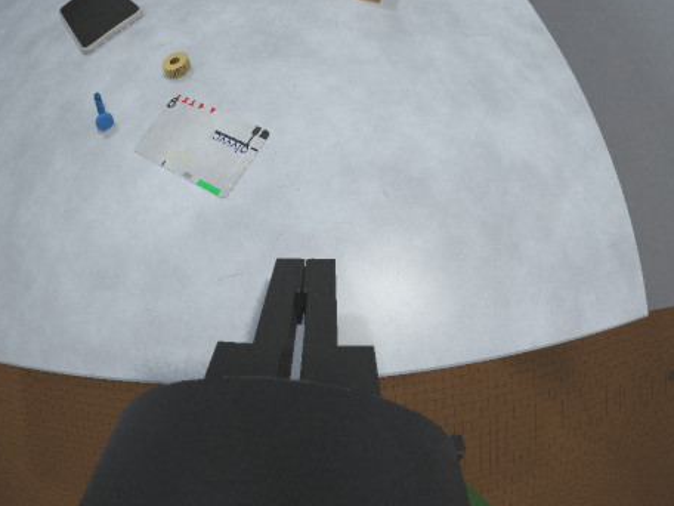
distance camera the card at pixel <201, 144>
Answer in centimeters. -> About 20.4 centimeters from the camera.
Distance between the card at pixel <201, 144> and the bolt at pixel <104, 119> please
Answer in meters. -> Looks like 0.085 meters.
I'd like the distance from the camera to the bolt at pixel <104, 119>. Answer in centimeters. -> It's about 19.5 centimeters away.
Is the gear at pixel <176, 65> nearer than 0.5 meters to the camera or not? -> Yes
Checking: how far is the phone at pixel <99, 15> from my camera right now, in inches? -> It's 9.1 inches away.
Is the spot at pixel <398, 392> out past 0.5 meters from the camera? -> Yes
